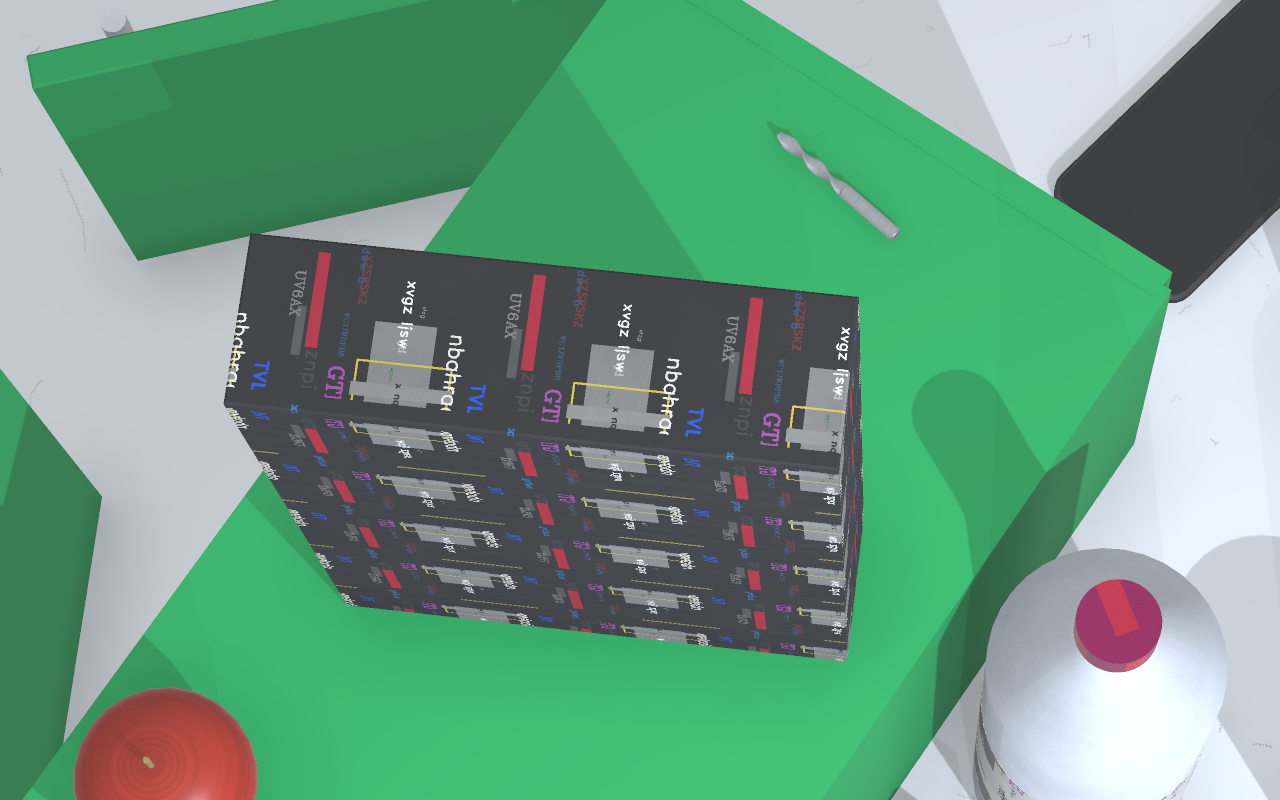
[request] How far is the bottle @ 1098,682 from where the picture was taken? Answer in a sentence.
[reply] The photo places the bottle @ 1098,682 at a depth of 1.42 metres.
[request] Estimate the true distance between the bottle @ 1098,682 and the spot at pixel 298,218. Answer in a sentence.
[reply] As the crow flies, the bottle @ 1098,682 to the spot at pixel 298,218 is 0.50 metres.
[request] How much extra distance from the camera does the spot at pixel 121,226 have compared with the spot at pixel 437,275? Answer in a sentence.
[reply] From the camera, the spot at pixel 121,226 is more distant than the spot at pixel 437,275 by 0.51 metres.
[request] is the box @ 560,441 further away than 0.8 metres from cam
(yes/no)
[reply] Yes.
[request] Depth order question: does the spot at pixel 815,556 come after the spot at pixel 298,218 going away from the camera? (yes/no)
[reply] No.
[request] From the camera's point of view, is the spot at pixel 93,521 more than 3 metres away? (yes/no)
[reply] No.
[request] depth from camera for the spot at pixel 1136,422
Answer in a sentence.
[reply] Along the camera's viewing axis, the spot at pixel 1136,422 is 1.69 metres out.
